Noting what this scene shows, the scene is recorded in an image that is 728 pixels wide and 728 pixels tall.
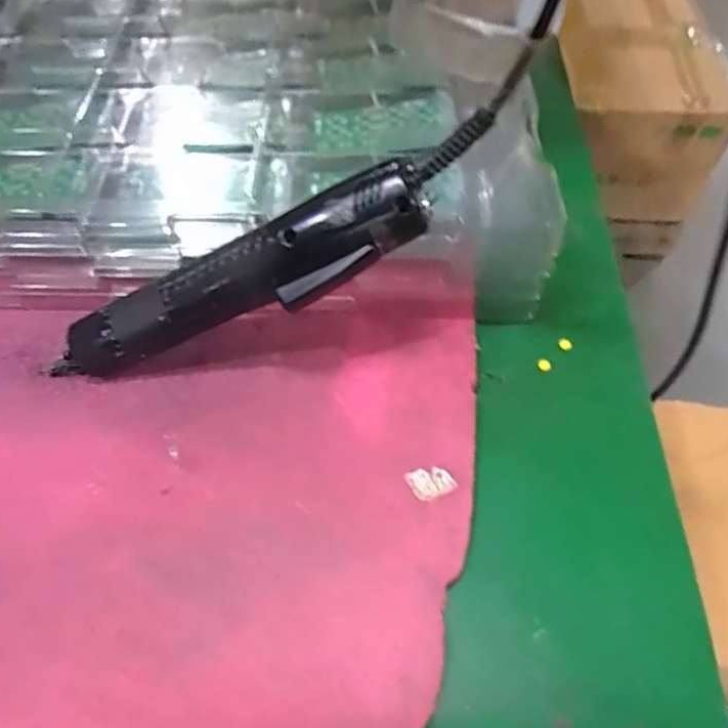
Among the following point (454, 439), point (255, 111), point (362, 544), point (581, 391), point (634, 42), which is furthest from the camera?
point (634, 42)

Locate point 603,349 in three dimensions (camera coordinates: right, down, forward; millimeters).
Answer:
(138, -8, 366)

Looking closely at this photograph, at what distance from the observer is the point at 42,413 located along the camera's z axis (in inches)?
12.83

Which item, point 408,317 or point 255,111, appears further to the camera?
point 255,111

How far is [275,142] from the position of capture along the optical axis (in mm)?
384

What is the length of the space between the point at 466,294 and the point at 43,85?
31.8 centimetres

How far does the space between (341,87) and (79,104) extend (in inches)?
7.10

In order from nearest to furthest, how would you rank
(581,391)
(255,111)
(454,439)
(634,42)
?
1. (454,439)
2. (581,391)
3. (255,111)
4. (634,42)

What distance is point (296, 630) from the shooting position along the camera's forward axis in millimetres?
266

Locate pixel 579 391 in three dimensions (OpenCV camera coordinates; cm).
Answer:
(11.9, 1.6, 35.1)

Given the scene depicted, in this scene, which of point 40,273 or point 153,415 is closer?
point 153,415

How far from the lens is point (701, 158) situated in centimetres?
122.3

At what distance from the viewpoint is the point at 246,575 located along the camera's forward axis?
10.96 inches

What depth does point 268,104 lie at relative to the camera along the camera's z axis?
1.365ft

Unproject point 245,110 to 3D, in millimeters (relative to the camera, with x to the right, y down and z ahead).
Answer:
(-80, -168, 416)

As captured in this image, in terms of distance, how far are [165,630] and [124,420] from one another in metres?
0.113

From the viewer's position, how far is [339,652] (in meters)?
0.260

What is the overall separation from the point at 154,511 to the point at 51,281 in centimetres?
16.0

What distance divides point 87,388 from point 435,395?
0.626ft

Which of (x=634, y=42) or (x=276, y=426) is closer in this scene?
(x=276, y=426)

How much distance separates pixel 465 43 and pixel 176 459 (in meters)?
0.231

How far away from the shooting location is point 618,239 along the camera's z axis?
4.878ft

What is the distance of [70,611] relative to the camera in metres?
0.266
